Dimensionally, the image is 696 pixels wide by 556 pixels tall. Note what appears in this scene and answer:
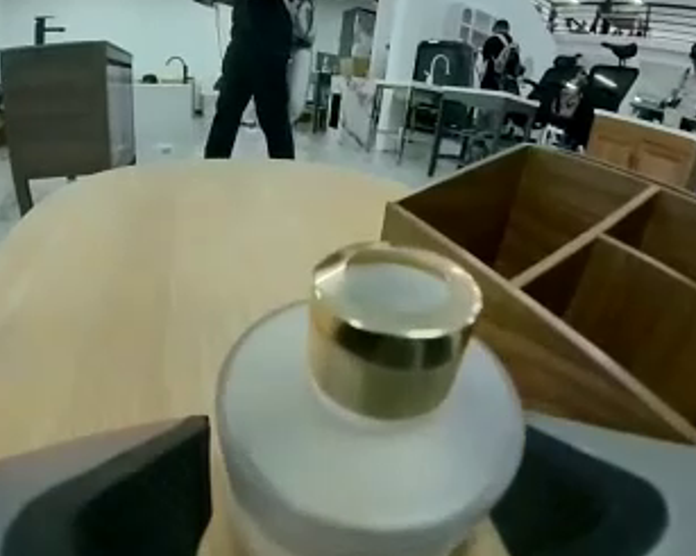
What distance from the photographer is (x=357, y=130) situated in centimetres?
355.0

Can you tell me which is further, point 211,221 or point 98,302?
point 211,221

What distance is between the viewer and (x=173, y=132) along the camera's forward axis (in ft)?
8.23

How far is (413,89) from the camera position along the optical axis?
2.78 metres

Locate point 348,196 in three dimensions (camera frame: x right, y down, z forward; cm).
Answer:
(0.0, -10.8, 44.2)

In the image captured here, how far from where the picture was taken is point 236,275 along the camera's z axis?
0.25 m

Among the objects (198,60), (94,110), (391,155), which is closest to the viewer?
(94,110)

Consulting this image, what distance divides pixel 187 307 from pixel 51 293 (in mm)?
100

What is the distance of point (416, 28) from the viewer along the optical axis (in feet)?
10.29

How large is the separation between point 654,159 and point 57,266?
2.02m

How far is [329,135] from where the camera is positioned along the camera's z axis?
3779 millimetres

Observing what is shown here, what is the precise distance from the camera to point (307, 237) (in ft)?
1.04

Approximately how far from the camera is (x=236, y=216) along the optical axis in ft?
1.11

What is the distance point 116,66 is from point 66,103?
1.065ft

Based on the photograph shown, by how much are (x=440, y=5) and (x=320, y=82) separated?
1.80 metres

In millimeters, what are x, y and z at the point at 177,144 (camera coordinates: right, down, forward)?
(-1441, -1112, 2571)

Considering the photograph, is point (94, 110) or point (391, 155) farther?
point (391, 155)

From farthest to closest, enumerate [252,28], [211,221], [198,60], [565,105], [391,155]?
[198,60] → [391,155] → [565,105] → [252,28] → [211,221]

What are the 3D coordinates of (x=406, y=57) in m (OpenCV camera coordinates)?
(0.650, -2.370, 3.236)

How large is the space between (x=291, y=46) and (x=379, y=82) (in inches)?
73.70

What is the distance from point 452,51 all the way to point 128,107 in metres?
2.86

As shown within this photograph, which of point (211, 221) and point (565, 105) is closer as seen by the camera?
point (211, 221)

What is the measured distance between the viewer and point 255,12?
127.2cm
